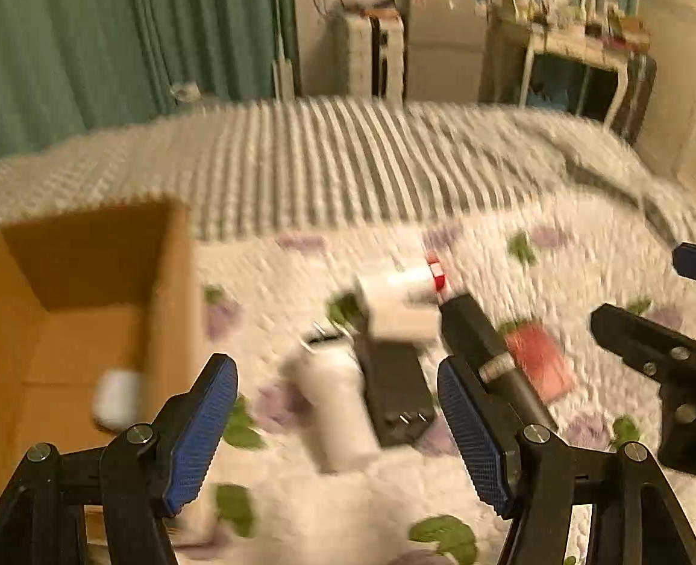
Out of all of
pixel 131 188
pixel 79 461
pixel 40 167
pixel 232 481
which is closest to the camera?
pixel 79 461

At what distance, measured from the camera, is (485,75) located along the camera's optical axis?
5.881ft

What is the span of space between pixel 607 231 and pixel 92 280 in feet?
1.599

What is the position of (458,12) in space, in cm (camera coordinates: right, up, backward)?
(52.9, 123.8, -133.1)

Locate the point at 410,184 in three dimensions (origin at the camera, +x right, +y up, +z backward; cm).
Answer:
(6.8, 10.6, -39.0)

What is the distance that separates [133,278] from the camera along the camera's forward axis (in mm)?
276

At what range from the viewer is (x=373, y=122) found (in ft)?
1.499

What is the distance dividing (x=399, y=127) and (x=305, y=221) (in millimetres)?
207

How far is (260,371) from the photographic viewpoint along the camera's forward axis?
0.275 m

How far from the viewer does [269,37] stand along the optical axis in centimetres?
171.7

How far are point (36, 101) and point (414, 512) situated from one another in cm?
152.7

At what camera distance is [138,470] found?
6.1cm

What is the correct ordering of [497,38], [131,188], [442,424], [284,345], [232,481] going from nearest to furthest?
[232,481], [442,424], [284,345], [131,188], [497,38]

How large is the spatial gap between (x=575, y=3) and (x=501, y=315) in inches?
90.43

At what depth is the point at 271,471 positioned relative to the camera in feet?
0.728

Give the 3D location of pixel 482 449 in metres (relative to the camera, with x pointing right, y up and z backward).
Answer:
(0.032, -0.040, -0.078)

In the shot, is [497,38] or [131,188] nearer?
[131,188]

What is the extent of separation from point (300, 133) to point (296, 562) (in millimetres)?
436

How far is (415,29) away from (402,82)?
0.927 ft

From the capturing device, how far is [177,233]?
0.221 metres

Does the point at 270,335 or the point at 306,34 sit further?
the point at 306,34

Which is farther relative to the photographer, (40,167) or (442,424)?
(40,167)

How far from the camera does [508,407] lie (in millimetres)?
84
